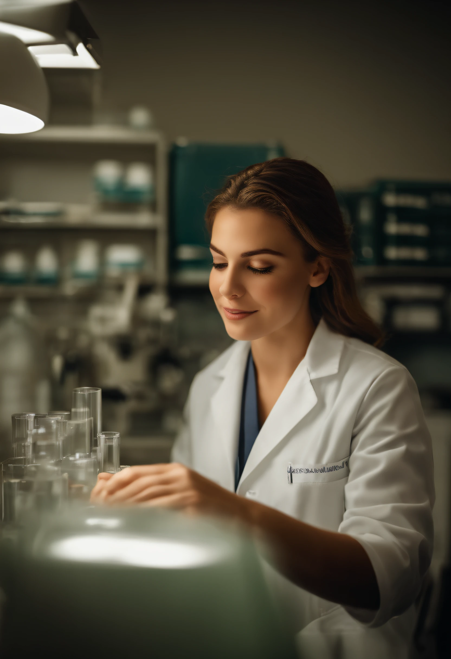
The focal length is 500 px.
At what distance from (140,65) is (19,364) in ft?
5.66

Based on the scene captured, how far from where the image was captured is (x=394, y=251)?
8.11 feet

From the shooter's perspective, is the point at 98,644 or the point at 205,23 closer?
the point at 98,644

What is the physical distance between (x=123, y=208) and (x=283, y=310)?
6.31 feet

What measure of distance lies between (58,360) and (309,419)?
1306 millimetres

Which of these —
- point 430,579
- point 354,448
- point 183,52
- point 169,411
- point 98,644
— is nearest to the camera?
point 98,644

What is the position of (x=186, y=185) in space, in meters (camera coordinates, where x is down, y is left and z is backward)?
(-0.68, 0.18, -2.37)

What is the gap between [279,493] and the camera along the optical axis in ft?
2.98

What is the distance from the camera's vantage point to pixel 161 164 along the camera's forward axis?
238 cm

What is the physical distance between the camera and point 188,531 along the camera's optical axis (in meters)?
0.42

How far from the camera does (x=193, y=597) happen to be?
1.22 feet

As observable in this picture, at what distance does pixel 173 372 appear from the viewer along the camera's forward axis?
2.33 meters

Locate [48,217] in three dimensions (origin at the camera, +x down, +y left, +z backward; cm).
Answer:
(-52, 82, -233)

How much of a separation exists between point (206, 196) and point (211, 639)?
2.08 meters

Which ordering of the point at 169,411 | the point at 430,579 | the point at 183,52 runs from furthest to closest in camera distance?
1. the point at 183,52
2. the point at 169,411
3. the point at 430,579

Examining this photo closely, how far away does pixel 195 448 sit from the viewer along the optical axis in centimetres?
111

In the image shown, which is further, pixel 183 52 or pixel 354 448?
pixel 183 52

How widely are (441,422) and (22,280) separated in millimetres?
2022

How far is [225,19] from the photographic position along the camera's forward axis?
2.76 meters

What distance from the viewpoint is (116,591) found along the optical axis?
38 centimetres

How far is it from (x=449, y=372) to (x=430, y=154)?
48.7 inches

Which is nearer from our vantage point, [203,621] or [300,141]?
[203,621]

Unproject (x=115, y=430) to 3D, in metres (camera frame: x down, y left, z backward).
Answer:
(0.44, 0.48, -2.21)
